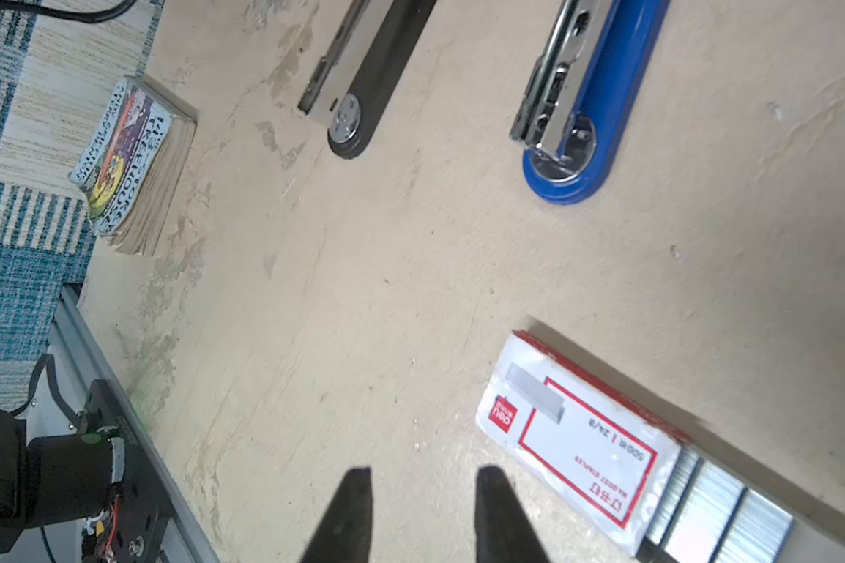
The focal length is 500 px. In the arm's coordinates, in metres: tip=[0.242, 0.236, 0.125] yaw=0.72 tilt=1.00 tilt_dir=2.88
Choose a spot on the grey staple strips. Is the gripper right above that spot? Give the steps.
Grey staple strips: at (717, 531)
Going straight down, the gripper lands at: (611, 450)
Error right in the image ≈ 0.028 m
Error up in the image ≈ -0.020 m
Image right, in the arm's axes = (cos(yaw), sin(yaw)) = (cos(0.72), sin(0.72)) = (0.752, 0.659)
Image up, in the arm's axes = (-sin(yaw), cos(yaw)) = (-0.659, 0.752)
Move = error right · image right + error up · image up = 0.028 · (0.752, 0.659) + (-0.020) · (-0.659, 0.752) = (0.034, 0.003) m
Target = tip + move = (0.242, 0.236) + (0.034, 0.003) = (0.276, 0.239) m
Distance to move = √(0.034² + 0.003²) = 0.034 m
Lined up (within 0.02 m)? 0.034 ≥ 0.02, so no
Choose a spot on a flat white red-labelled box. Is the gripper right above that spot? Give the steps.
Flat white red-labelled box: at (572, 447)
Going straight down, the gripper lands at: (611, 450)
Error right in the image ≈ -0.014 m
Error up in the image ≈ 0.000 m
Image right, in the arm's axes = (cos(yaw), sin(yaw)) = (cos(0.72), sin(0.72)) = (0.752, 0.659)
Image up, in the arm's axes = (-sin(yaw), cos(yaw)) = (-0.659, 0.752)
Move = error right · image right + error up · image up = -0.014 · (0.752, 0.659) + 0.000 · (-0.659, 0.752) = (-0.011, -0.009) m
Target = tip + move = (0.242, 0.236) + (-0.011, -0.009) = (0.231, 0.227) m
Distance to move = √((-0.011)² + (-0.009)²) = 0.014 m
Lined up (within 0.02 m)? 0.014 < 0.02, so yes
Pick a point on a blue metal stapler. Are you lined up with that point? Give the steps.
Blue metal stapler: at (622, 14)
Going straight down, the gripper lands at: (611, 450)
Error right in the image ≈ 0.025 m
Error up in the image ≈ 0.150 m
Image right, in the arm's axes = (cos(yaw), sin(yaw)) = (cos(0.72), sin(0.72)) = (0.752, 0.659)
Image up, in the arm's axes = (-sin(yaw), cos(yaw)) = (-0.659, 0.752)
Move = error right · image right + error up · image up = 0.025 · (0.752, 0.659) + 0.150 · (-0.659, 0.752) = (-0.080, 0.129) m
Target = tip + move = (0.242, 0.236) + (-0.080, 0.129) = (0.162, 0.365) m
Distance to move = √((-0.080)² + 0.129²) = 0.152 m
Lined up (within 0.02 m)? 0.152 ≥ 0.02, so no
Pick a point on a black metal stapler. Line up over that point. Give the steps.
Black metal stapler: at (388, 37)
Going straight down, the gripper lands at: (611, 450)
Error right in the image ≈ -0.103 m
Error up in the image ≈ 0.201 m
Image right, in the arm's axes = (cos(yaw), sin(yaw)) = (cos(0.72), sin(0.72)) = (0.752, 0.659)
Image up, in the arm's axes = (-sin(yaw), cos(yaw)) = (-0.659, 0.752)
Move = error right · image right + error up · image up = -0.103 · (0.752, 0.659) + 0.201 · (-0.659, 0.752) = (-0.210, 0.083) m
Target = tip + move = (0.242, 0.236) + (-0.210, 0.083) = (0.032, 0.319) m
Distance to move = √((-0.210)² + 0.083²) = 0.226 m
Lined up already (within 0.02 m)? 0.226 ≥ 0.02, so no
